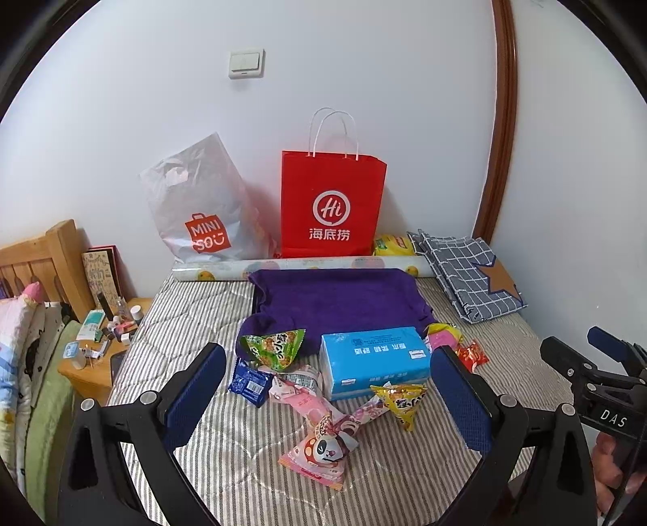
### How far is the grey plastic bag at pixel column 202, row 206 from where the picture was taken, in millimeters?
By my estimate, the grey plastic bag at pixel column 202, row 206 is 447 millimeters from the camera.

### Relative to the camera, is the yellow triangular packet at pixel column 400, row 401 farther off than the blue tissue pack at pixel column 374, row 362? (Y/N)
N

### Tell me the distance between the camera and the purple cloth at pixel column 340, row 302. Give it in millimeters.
The purple cloth at pixel column 340, row 302 is at a depth of 508 millimeters.

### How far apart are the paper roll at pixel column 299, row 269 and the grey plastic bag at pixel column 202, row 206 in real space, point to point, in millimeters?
The grey plastic bag at pixel column 202, row 206 lies at a distance from the paper roll at pixel column 299, row 269 of about 249 millimeters.

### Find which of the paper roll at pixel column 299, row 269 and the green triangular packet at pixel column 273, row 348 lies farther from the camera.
Ranking the paper roll at pixel column 299, row 269 and the green triangular packet at pixel column 273, row 348 by depth, the farther comes out as the paper roll.

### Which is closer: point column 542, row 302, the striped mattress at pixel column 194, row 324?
Between point column 542, row 302 and the striped mattress at pixel column 194, row 324, the one closer to the camera is the striped mattress at pixel column 194, row 324.

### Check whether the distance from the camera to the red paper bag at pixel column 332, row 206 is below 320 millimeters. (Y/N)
N

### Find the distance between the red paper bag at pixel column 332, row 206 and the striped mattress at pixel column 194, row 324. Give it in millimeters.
Measured in 3D, the distance from the red paper bag at pixel column 332, row 206 to the striped mattress at pixel column 194, row 324 is 382 millimeters.

